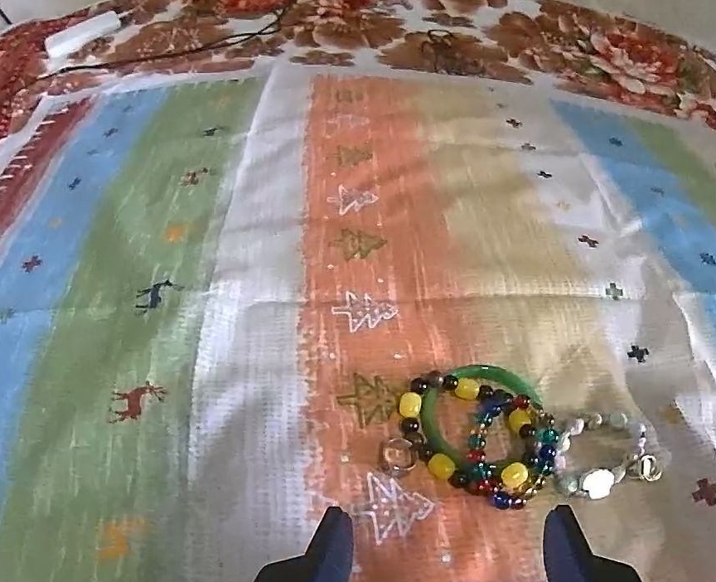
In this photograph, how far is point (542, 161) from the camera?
19.80 inches

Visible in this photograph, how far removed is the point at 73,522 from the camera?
21.8cm

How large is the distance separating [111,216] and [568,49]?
76.8cm

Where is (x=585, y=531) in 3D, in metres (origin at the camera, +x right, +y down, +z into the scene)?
(0.118, 0.125, 0.226)

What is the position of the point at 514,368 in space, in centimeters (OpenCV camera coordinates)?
(9.8, 4.8, 30.7)

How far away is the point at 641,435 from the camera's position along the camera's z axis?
264mm

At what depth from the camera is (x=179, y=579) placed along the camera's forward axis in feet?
0.660

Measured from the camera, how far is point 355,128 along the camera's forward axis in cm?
52.1

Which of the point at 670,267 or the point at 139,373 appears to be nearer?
the point at 139,373

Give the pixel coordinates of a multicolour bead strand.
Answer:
[510, 487]

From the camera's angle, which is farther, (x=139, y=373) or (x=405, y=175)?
(x=405, y=175)

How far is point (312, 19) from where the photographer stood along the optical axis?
2.503 ft

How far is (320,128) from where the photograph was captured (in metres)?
0.516

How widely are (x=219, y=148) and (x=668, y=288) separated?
0.431 meters

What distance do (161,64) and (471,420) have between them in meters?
0.681

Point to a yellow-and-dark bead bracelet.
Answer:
(441, 464)

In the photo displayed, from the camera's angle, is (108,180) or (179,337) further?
(108,180)

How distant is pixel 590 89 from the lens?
27.98 inches

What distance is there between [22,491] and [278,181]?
12.52 inches

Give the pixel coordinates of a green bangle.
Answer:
[431, 420]
